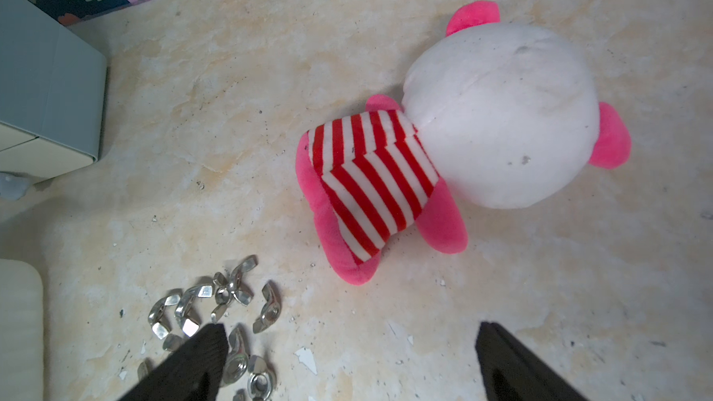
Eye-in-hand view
shift to point the fingers at the plush toy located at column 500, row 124:
3.2 inches right, 2.1 inches up.
the plush toy forward distance from tips along the approach axis:
3.0 inches.
